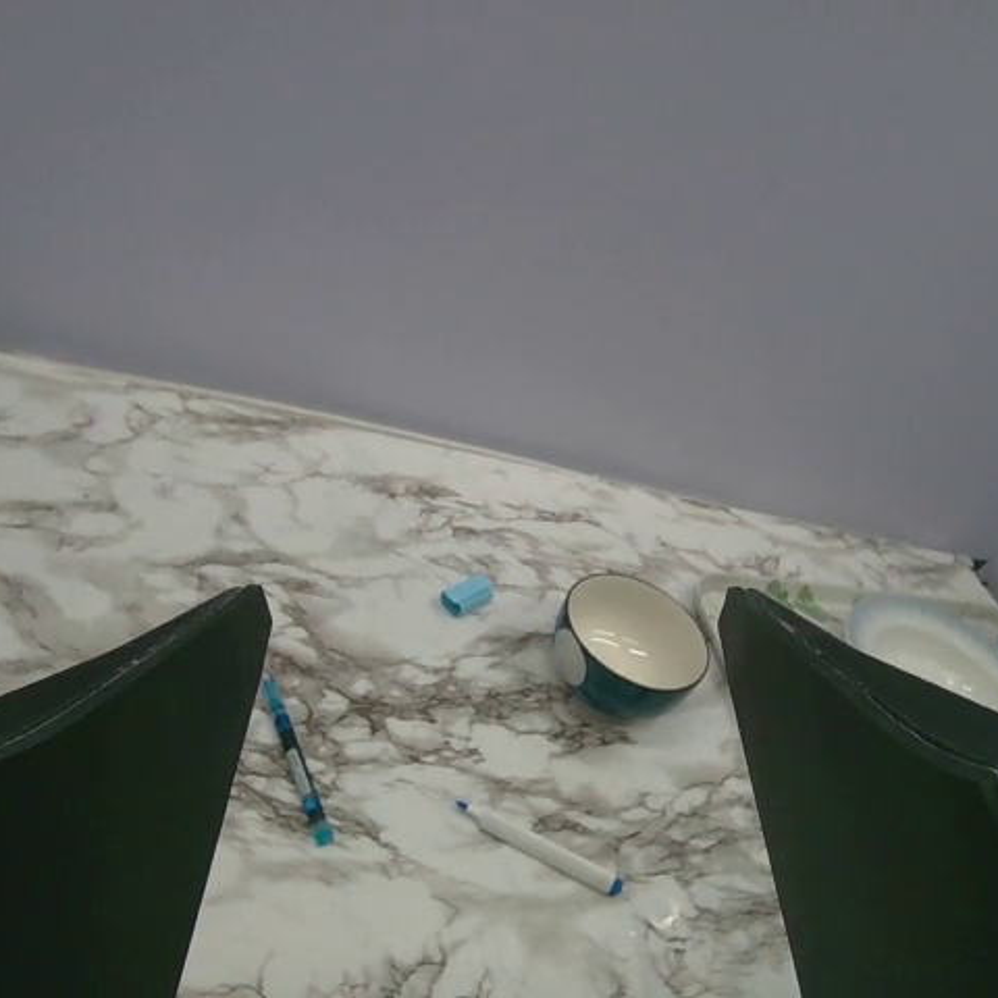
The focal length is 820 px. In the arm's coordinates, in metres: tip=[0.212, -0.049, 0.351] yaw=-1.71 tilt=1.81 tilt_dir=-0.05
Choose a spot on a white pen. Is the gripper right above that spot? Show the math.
White pen: pixel (524, 841)
Spot straight below the gripper: below the picture
Offset right in the picture ≈ 0.125 m
Offset up in the picture ≈ 0.172 m
Picture right, in the arm's axes = (cos(yaw), sin(yaw)) = (cos(-1.71), sin(-1.71)) = (-0.139, -0.990)
Picture up, in the arm's axes = (-sin(yaw), cos(yaw)) = (0.990, -0.139)
Move = offset right · picture right + offset up · picture up = 0.125 · (-0.139, -0.990) + 0.172 · (0.990, -0.139) = (0.153, -0.148) m
New position = tip + move = (0.212, -0.049) + (0.153, -0.148) = (0.365, -0.197) m
Length of the move = √(0.153² + (-0.148)²) = 0.213 m
Lined up (within 0.02 m)? 0.213 ≥ 0.02, so no
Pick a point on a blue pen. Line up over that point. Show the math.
Blue pen: pixel (310, 805)
Spot straight below the gripper: below the picture
Offset right in the picture ≈ -0.004 m
Offset up in the picture ≈ 0.167 m
Picture right, in the arm's axes = (cos(yaw), sin(yaw)) = (cos(-1.71), sin(-1.71)) = (-0.139, -0.990)
Picture up, in the arm's axes = (-sin(yaw), cos(yaw)) = (0.990, -0.139)
Move = offset right · picture right + offset up · picture up = -0.004 · (-0.139, -0.990) + 0.167 · (0.990, -0.139) = (0.166, -0.019) m
New position = tip + move = (0.212, -0.049) + (0.166, -0.019) = (0.378, -0.068) m
Length of the move = √(0.166² + (-0.019)²) = 0.167 m
Lined up before the move (within 0.02 m)? 0.167 ≥ 0.02, so no
